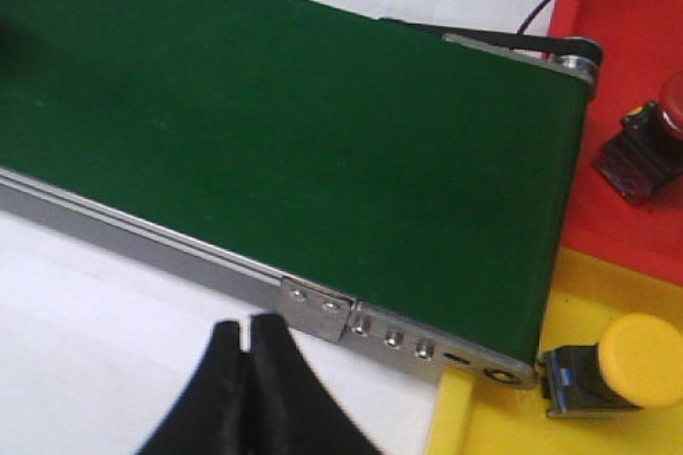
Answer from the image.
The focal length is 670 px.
Quick one: is the yellow button at (x=633, y=363) leftward of the tool tip? Write 1 for yes and 0 for no.
0
The yellow tray at (x=497, y=452) - up or down from the tool axis in the wrist image? Reply in plain English.
In the wrist camera frame, the gripper points at the yellow tray at (x=497, y=452) by going down.
teleop check: sideways distance from claw to the red button at (x=651, y=140), in mm? Reply in plain English.
Relative to the jaws, the side-to-side position of the red button at (x=651, y=140) is 206 millimeters to the right.
how far should the hand go to the side and up or down to be in front of the red tray at (x=635, y=51)
Answer in mm. Reply in plain English.
Aligning the claw with the red tray at (x=635, y=51) in the tool frame takes 243 millimeters to the right and 0 millimeters up.
teleop check: sideways distance from claw to the yellow tray at (x=497, y=452), in mm? Reply in plain English.
The TCP must translate sideways to align with the yellow tray at (x=497, y=452), by 119 millimeters to the right.
How far in the gripper's pointing direction does the red tray at (x=635, y=51) lie beyond the fingertips, in mm? Reply in plain English.
Measured along the approach axis, the fingertips are short of the red tray at (x=635, y=51) by 327 millimeters.
Where along the depth axis is the yellow tray at (x=497, y=452), counting from the camera, in mm? Reply in plain English.
The scene depth at the yellow tray at (x=497, y=452) is 328 millimeters.
